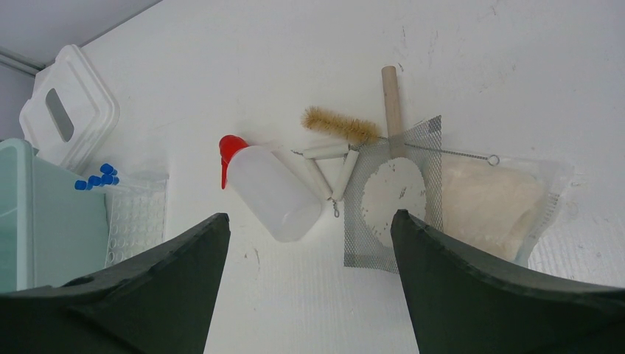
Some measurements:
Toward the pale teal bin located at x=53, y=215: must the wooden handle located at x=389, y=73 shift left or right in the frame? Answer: left
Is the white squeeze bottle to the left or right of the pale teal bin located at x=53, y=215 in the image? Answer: right
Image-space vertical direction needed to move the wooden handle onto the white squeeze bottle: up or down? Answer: down
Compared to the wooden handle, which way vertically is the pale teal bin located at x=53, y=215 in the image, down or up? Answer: down
